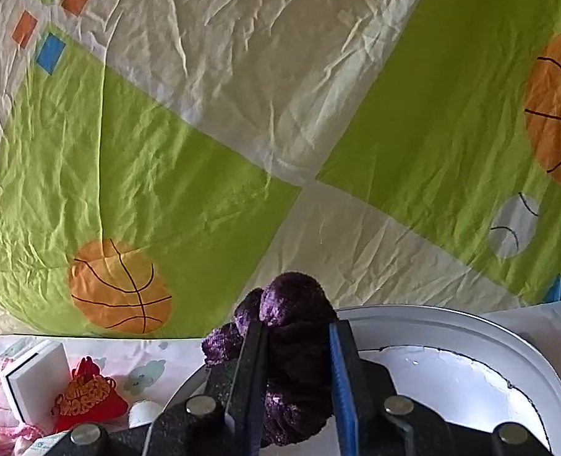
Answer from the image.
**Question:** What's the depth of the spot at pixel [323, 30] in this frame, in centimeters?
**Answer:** It's 30.9 centimeters away.

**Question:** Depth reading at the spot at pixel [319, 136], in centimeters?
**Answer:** About 34.0 centimeters from the camera.

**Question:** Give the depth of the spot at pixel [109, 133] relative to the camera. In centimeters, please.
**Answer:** 36.2 centimeters or so.

